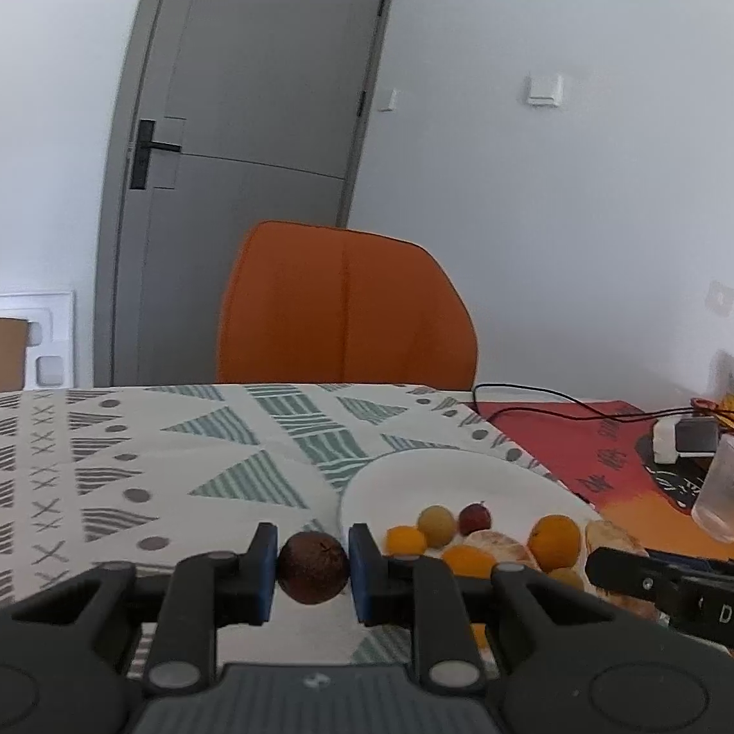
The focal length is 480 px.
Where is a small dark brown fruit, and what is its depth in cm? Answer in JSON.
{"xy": [312, 576], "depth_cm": 12.7}
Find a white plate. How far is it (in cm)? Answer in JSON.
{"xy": [449, 487], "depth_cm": 33.5}
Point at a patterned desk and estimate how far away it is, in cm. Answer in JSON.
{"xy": [64, 467], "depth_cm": 30.1}
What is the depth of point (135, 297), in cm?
147.4
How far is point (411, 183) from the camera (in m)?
1.32
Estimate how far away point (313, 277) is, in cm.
72.8
